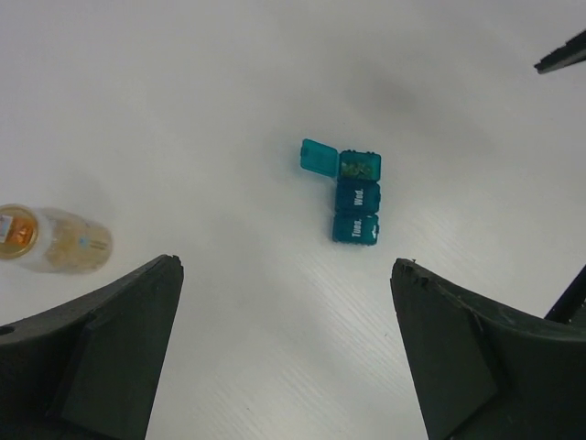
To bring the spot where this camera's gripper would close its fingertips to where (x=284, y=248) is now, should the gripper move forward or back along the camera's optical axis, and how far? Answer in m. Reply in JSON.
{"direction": "forward", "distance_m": 0.187}

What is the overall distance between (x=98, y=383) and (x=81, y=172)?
0.315 m

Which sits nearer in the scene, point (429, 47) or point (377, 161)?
point (377, 161)

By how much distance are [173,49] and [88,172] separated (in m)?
0.152

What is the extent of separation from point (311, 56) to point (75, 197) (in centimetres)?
27.3

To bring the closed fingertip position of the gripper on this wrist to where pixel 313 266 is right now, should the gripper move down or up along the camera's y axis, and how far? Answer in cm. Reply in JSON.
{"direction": "down", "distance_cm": 2.3}

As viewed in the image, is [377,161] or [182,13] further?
[182,13]

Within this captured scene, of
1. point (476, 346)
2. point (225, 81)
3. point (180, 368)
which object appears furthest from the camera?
point (225, 81)

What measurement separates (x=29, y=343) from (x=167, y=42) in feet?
1.251

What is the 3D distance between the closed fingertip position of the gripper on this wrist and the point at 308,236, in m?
0.191

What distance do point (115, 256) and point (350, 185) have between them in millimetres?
225

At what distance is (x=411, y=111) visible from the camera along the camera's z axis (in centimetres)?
36.7

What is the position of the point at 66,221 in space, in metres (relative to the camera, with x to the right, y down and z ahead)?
(-0.175, 0.000, 0.274)

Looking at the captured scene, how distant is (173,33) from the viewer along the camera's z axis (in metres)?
0.373

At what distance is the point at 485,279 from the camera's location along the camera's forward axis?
13.34 inches

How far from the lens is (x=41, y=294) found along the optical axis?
0.321 m

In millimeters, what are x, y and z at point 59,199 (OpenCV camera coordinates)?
(-222, -21, 338)

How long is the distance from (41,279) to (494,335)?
14.54 inches

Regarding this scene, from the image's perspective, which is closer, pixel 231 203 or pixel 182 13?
pixel 231 203

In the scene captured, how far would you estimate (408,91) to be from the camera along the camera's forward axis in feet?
1.216

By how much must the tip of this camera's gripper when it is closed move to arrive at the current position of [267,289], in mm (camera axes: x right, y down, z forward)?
(-20, 43, 180)

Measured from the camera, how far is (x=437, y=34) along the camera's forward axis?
0.384m

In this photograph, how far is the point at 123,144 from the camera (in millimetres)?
350

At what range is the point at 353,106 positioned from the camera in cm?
36.5

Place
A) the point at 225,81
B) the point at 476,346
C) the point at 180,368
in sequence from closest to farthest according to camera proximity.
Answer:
the point at 476,346 < the point at 180,368 < the point at 225,81

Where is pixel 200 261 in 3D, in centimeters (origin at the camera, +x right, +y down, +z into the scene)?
(-8.7, 3.7, 33.2)

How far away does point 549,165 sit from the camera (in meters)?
0.362
